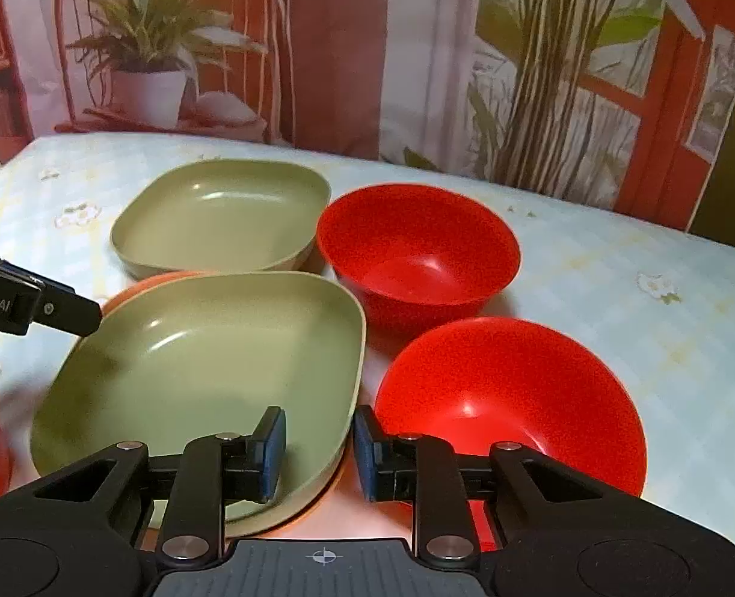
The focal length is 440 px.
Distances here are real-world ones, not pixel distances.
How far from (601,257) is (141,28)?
24.01 inches

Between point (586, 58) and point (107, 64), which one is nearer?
point (586, 58)

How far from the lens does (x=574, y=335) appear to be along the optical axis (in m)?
0.28

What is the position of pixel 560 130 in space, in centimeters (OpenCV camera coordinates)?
(21.4, -18.2, 43.6)

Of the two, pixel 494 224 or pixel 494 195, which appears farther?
pixel 494 195

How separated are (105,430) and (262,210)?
0.22 metres

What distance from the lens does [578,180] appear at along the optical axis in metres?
0.46

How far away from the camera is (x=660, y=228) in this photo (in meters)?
0.42

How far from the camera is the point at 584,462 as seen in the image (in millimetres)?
177

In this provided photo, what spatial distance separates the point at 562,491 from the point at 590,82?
1.481 ft

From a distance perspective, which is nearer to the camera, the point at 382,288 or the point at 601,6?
the point at 382,288

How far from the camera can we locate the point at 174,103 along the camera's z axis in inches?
21.32

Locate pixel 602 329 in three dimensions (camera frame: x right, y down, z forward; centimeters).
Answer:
(16.4, 2.0, 28.2)

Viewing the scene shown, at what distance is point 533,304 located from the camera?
0.971 feet

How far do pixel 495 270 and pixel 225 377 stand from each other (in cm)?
17.0

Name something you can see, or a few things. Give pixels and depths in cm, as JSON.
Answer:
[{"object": "red bowl", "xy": [512, 401], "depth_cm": 21.1}]

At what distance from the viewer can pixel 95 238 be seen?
0.32m

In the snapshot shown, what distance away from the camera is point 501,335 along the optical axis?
0.20 metres
